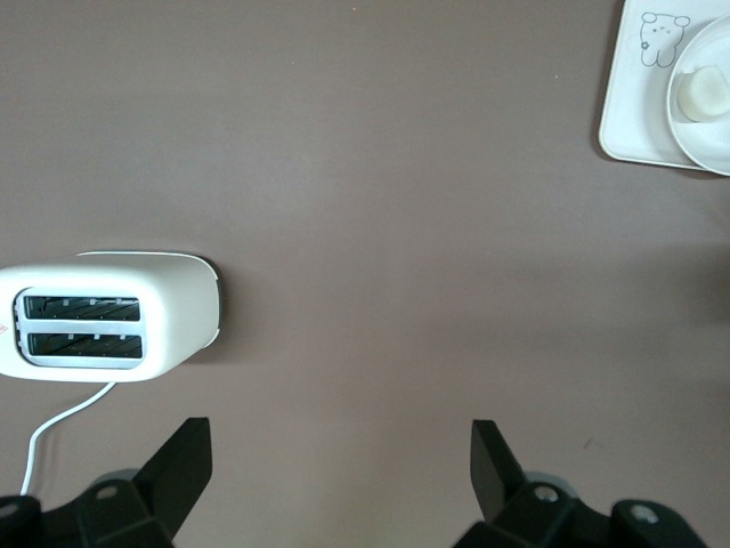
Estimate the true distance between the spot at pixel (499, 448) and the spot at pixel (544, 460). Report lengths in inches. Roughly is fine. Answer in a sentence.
A string stretched from the spot at pixel (499, 448) to the spot at pixel (544, 460) would measure 23 inches.

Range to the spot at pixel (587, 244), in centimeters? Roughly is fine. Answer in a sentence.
The distance between the lens and the spot at pixel (587, 244) is 60 centimeters.

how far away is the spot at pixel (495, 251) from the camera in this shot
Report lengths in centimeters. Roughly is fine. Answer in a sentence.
The spot at pixel (495, 251) lies at roughly 60 centimeters from the camera.

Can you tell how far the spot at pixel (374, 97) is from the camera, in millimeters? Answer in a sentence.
From the lens, the spot at pixel (374, 97) is about 580 millimeters away.

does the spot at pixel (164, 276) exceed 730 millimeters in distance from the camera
No.

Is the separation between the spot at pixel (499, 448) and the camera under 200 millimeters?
Yes.

